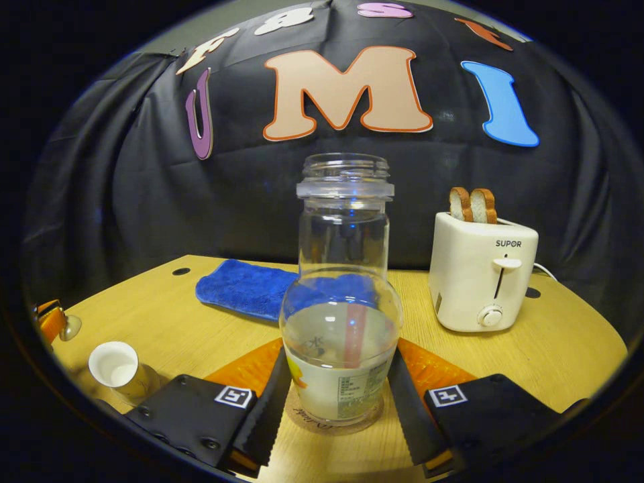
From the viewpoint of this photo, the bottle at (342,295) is nine centimetres away.
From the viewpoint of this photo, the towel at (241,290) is thirty-three centimetres away.
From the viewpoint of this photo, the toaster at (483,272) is nineteen centimetres away.
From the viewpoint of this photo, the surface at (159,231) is seventy-one centimetres away.
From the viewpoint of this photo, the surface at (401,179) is forty centimetres away.
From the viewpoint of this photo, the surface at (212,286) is thirty-five centimetres away.
